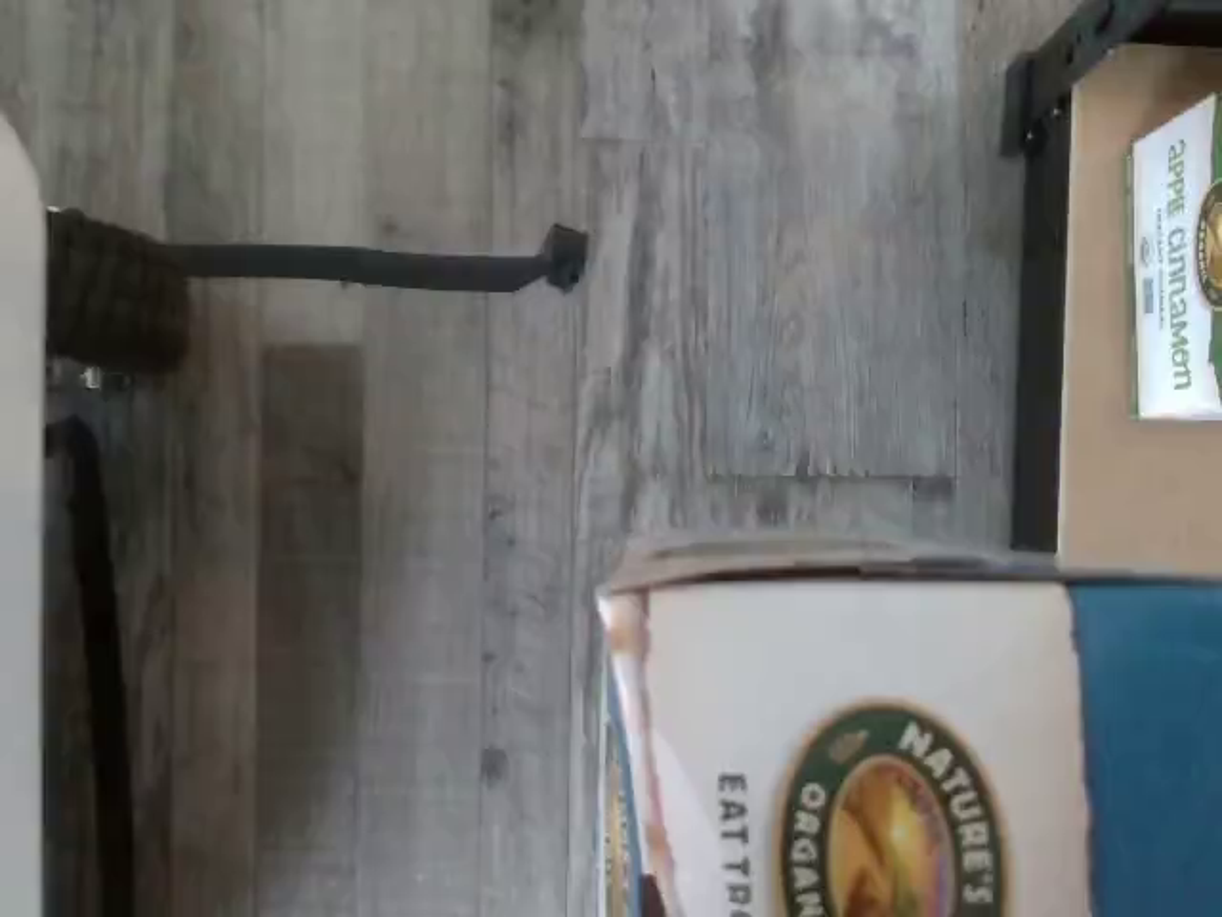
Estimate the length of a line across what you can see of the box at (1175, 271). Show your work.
Physical size ≈ 12.4 cm
Endpoints: (1175, 119), (1175, 417)
Apparent size = 417 - 119 = 298 px
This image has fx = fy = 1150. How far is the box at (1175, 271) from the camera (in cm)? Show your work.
Distance from the camera = focal length · physical size / apparent size = 1150 · 12.4 / 298 = 47.9 cm
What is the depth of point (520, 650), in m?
0.614
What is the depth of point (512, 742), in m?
0.614
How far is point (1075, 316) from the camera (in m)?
0.533
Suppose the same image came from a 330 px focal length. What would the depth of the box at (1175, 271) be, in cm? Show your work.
Distance from the camera = focal length · physical size / apparent size = 330 · 12.4 / 298 = 13.7 cm
